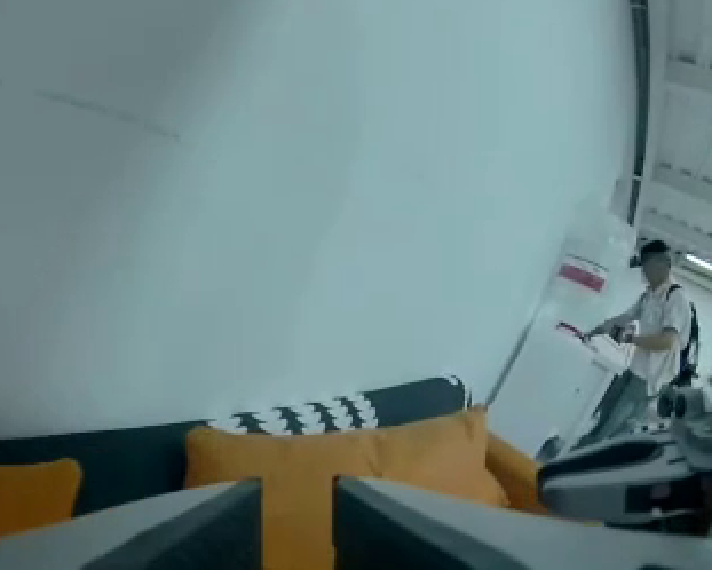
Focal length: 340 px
The spot at (x=186, y=156) and the spot at (x=463, y=30): which is further from the camera? The spot at (x=463, y=30)
Kindly provide the distance between the spot at (x=108, y=181) and the spot at (x=186, y=156). 7.0 cm
Tell me the distance from the viewpoint to the spot at (x=317, y=74). 33.0 cm
Measured from the camera, is the spot at (x=525, y=442) farther than the spot at (x=108, y=181)? (yes/no) Yes
How far are the spot at (x=275, y=536) and the spot at (x=317, y=74) from each other? 47.0 cm
So how far away from us is the spot at (x=275, y=536) in this picture? 28.0 cm
